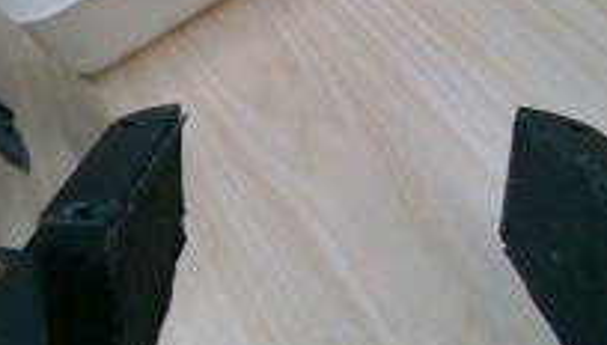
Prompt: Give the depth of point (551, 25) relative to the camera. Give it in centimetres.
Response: about 25.6 centimetres

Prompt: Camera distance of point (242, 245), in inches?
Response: about 9.7 inches

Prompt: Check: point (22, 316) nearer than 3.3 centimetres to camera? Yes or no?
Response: no

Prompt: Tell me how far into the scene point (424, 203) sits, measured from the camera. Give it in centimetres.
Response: about 23.2 centimetres

